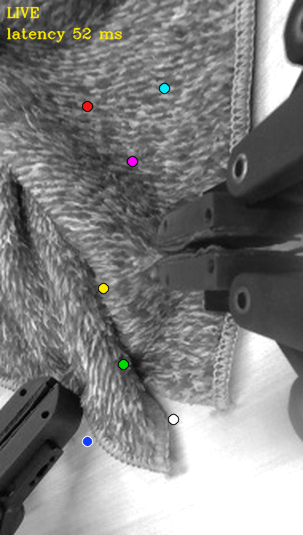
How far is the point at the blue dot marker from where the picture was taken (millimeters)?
About 149 mm

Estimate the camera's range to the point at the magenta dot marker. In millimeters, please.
About 107 mm

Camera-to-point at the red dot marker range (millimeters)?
About 115 mm

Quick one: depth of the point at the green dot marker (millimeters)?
About 106 mm

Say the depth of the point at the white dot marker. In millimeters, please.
About 110 mm

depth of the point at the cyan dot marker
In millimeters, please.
About 99 mm

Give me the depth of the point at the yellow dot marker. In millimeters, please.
About 109 mm

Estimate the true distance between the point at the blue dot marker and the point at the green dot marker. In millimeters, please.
About 66 mm

